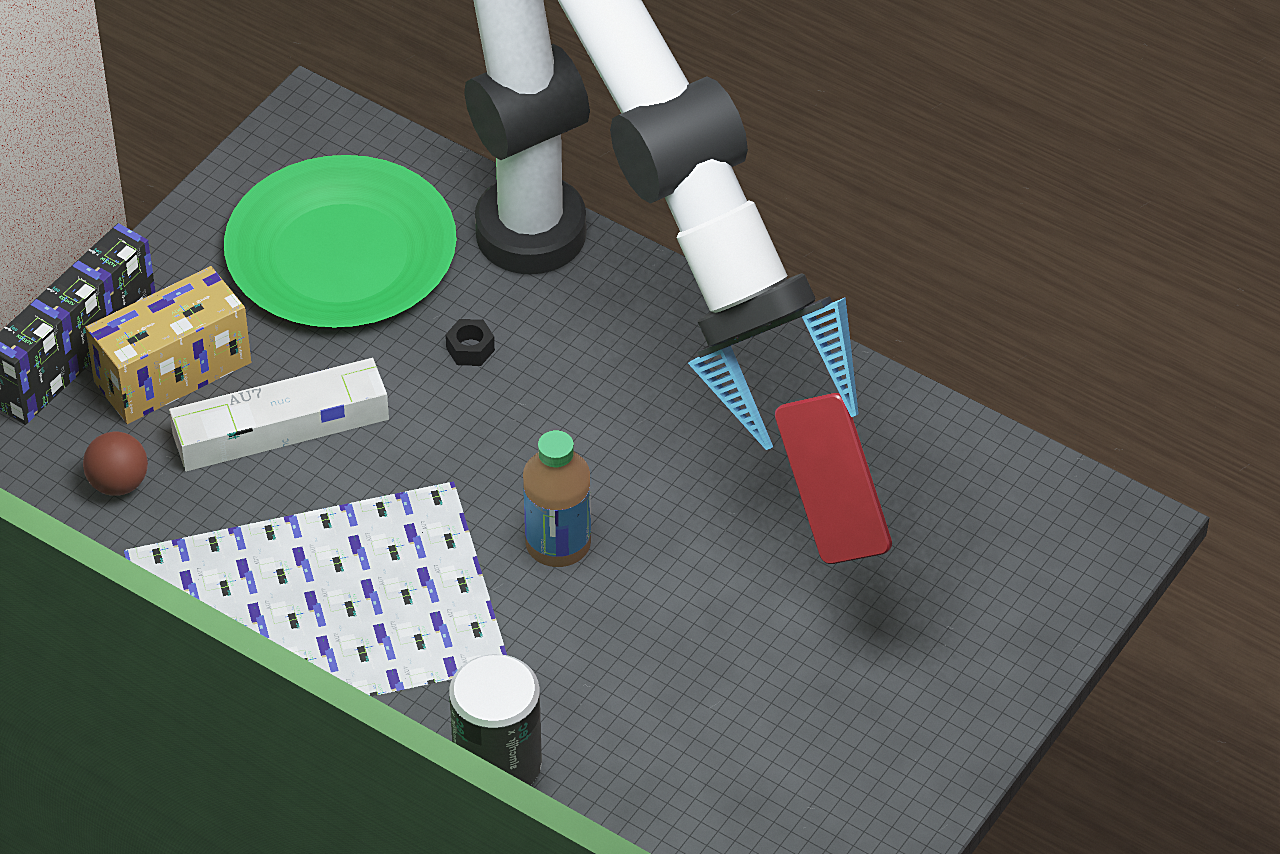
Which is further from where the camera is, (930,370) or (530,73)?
(930,370)

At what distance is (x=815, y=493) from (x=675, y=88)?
0.357 metres

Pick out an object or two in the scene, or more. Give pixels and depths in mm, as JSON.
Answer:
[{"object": "can", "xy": [498, 714], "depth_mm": 3263}, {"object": "nut", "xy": [470, 333], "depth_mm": 3658}]

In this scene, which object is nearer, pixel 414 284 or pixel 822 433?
pixel 822 433

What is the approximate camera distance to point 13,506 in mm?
2783

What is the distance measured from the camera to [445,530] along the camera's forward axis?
138.71 inches

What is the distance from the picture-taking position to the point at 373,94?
477.3 cm

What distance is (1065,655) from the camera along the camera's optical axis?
3.437 meters

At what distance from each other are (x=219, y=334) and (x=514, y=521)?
320 mm

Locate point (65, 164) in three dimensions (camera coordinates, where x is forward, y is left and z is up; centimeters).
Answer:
(414.1, 59.4, 27.1)

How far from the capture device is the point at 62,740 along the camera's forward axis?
9.731 feet

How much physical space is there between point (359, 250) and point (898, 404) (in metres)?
0.527

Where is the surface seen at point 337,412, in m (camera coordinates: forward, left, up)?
(3.572, 0.270, 0.013)

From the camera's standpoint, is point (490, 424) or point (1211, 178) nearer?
point (490, 424)

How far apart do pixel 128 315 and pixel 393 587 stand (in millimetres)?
354

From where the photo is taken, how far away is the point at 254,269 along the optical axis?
3.702 meters

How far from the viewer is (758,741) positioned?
3.380 metres

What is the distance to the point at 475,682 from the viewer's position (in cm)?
328.3
